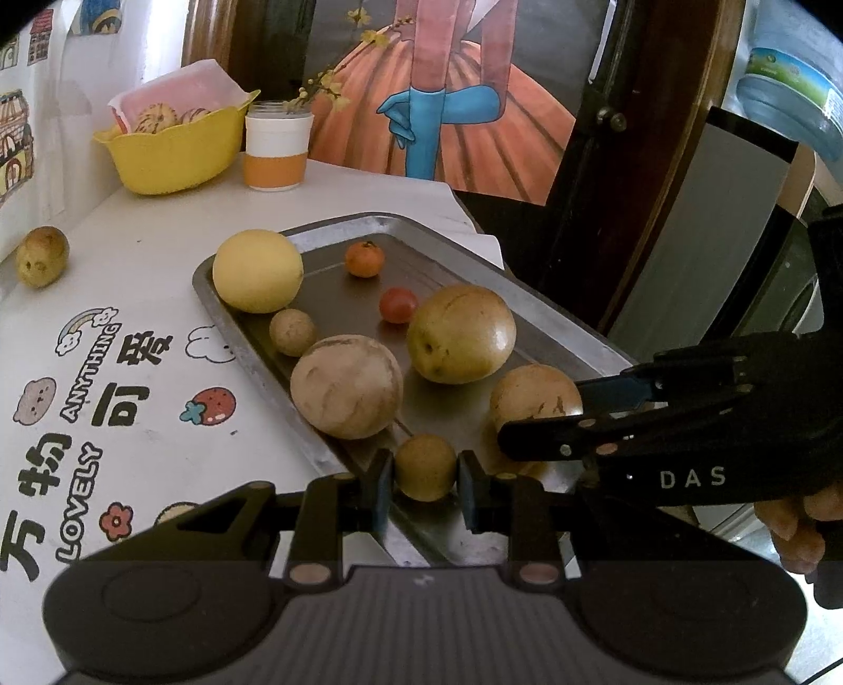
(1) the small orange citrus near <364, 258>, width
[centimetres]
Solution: 2.9 cm
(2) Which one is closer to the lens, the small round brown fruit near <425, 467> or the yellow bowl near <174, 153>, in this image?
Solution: the small round brown fruit
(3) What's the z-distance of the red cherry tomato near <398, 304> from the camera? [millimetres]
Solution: 245 mm
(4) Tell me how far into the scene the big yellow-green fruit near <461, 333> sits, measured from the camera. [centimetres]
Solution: 19.2 cm
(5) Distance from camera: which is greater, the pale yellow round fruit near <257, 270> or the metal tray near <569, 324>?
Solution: the metal tray
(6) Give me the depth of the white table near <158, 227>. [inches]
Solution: 12.1 in
